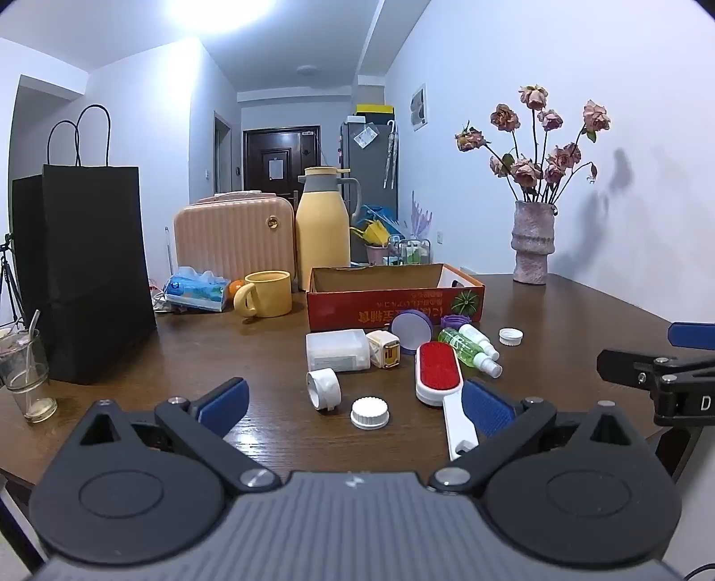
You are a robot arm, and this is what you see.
The range from the camera to the bench at [582, 321] is 59 centimeters.
Looking through the camera, the point at [411, 40] is about 229 centimeters away.
Of the two, the point at [212, 124] and the point at [255, 134], the one nearest the camera is the point at [212, 124].
The distance of the point at [411, 40] from the bench at [582, 321] is about 289 centimeters.
From the camera's viewpoint, the closer of the point at [306, 26] and the point at [506, 387] is the point at [506, 387].
The point at [255, 452] appears at a camera distance of 29 centimeters.
